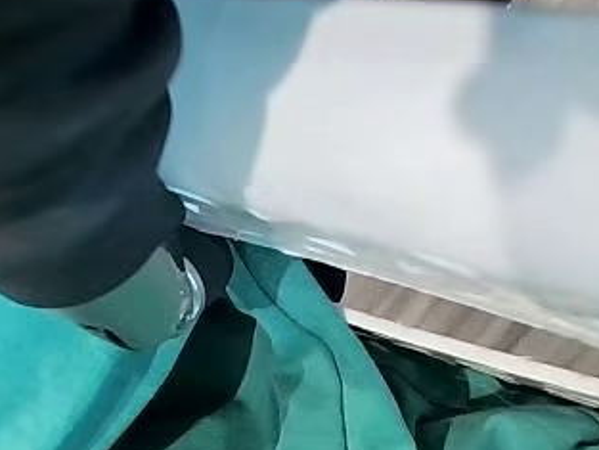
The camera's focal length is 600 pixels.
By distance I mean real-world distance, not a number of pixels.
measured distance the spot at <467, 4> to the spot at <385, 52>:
1 centimeter
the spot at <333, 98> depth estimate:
7 centimeters
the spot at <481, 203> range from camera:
7 centimeters
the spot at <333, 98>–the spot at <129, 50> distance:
2 centimeters
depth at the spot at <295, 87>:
7 centimeters
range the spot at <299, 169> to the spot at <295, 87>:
1 centimeter
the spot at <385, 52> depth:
7 centimeters
